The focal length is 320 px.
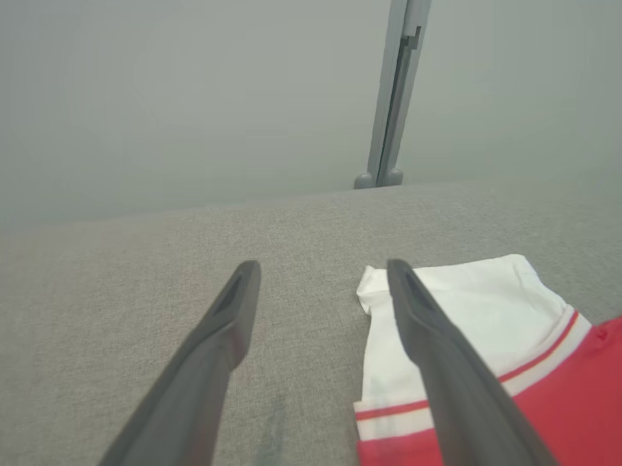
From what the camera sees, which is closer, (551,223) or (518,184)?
(551,223)

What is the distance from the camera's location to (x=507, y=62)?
1.916ft

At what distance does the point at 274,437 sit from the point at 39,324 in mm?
169

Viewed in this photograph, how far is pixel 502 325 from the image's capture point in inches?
7.02

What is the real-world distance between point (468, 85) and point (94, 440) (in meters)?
0.714

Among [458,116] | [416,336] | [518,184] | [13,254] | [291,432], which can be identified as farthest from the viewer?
[458,116]

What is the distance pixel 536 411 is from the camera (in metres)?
0.144

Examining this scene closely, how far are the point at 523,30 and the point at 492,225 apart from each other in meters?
0.502

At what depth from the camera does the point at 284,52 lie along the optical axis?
1.609 feet

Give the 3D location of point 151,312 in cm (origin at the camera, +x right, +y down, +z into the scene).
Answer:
(-10.3, 5.2, 20.7)

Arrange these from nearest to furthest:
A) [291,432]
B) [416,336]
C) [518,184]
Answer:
[416,336] < [291,432] < [518,184]

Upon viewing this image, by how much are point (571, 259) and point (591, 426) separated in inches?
5.97

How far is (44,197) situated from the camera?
0.513 metres

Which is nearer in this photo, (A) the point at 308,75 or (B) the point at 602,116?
(A) the point at 308,75

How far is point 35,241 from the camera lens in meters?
0.284

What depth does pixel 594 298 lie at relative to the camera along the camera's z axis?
20.9 centimetres

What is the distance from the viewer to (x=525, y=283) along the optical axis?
19.5 cm

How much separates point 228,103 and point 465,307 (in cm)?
46.5

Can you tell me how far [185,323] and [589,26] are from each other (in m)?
0.851

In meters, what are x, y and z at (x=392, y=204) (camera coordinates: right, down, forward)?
(0.086, -0.029, 0.327)

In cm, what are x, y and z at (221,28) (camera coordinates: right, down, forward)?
(-12.4, -28.6, 45.5)

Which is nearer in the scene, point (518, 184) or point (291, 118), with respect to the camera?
point (518, 184)

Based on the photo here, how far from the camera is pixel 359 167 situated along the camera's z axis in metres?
0.635
